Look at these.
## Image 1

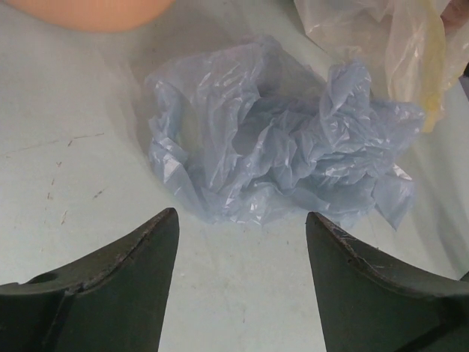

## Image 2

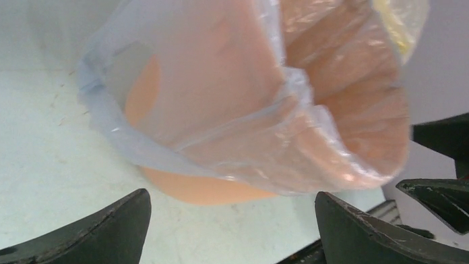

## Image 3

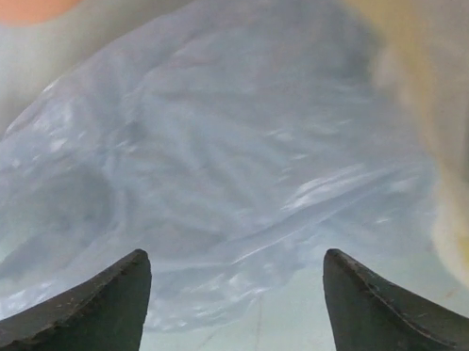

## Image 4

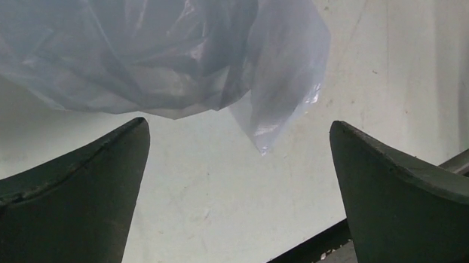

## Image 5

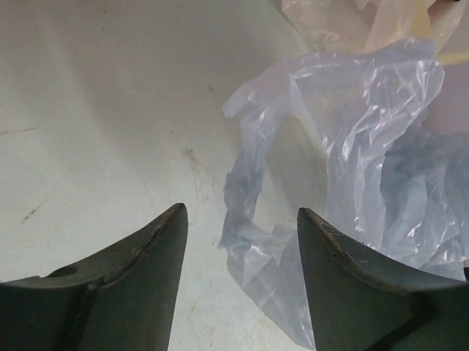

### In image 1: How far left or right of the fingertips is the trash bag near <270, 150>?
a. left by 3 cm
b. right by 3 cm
b.

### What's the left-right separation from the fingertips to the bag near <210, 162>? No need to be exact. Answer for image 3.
left by 2 cm

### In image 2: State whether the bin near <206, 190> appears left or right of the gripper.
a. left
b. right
a.

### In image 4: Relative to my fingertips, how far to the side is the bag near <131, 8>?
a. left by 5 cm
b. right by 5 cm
a.

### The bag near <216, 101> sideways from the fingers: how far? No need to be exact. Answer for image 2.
left by 1 cm

